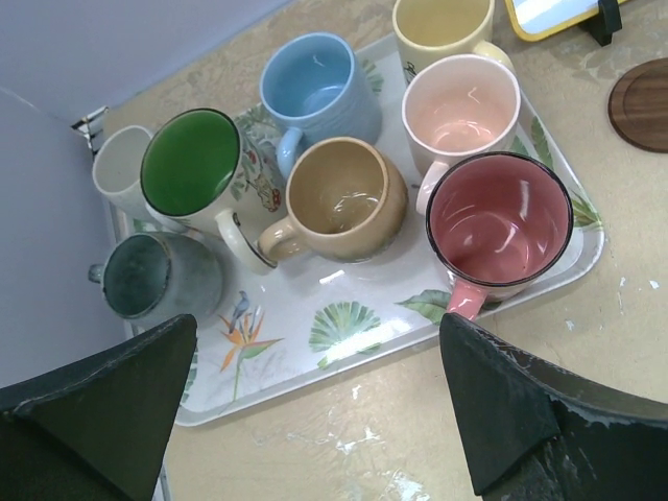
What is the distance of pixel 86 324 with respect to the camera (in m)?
0.457

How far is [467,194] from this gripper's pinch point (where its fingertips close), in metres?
0.205

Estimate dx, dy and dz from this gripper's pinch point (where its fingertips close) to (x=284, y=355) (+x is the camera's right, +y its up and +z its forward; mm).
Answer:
(-45, -74, 247)

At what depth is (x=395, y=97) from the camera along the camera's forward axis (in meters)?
0.426

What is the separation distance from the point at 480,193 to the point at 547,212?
55 mm

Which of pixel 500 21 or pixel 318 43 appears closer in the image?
pixel 318 43

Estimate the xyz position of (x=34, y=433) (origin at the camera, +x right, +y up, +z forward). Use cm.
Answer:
(-5.2, -3.1, 6.9)

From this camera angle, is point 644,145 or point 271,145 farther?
point 271,145

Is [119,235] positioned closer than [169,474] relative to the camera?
No

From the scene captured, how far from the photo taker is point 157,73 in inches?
21.91

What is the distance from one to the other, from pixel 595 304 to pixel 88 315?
520mm

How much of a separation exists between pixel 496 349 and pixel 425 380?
268 millimetres

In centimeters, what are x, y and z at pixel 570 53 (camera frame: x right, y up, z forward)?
(22.2, 19.3, 38.6)

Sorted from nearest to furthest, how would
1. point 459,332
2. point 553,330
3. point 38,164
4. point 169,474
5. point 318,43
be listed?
1. point 459,332
2. point 553,330
3. point 318,43
4. point 169,474
5. point 38,164

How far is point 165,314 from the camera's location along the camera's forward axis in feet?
1.181

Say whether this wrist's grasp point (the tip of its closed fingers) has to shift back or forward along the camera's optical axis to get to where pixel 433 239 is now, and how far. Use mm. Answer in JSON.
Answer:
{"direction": "forward", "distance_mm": 111}

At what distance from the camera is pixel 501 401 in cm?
9.3

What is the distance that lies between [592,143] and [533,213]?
0.129 m

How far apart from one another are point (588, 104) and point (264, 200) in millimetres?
310

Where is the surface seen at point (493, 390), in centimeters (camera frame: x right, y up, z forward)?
(3.7, -3.3, 9.8)

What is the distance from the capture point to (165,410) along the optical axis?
120 mm

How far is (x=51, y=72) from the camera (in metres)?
0.514

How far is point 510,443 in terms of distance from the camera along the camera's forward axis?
0.089 metres

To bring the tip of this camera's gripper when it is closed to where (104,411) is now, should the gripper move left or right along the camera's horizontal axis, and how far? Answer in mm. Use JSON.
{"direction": "left", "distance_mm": 44}

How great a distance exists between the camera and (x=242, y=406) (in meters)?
0.385

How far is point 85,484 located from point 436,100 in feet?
1.129

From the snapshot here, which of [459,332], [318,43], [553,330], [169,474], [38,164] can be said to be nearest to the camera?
[459,332]
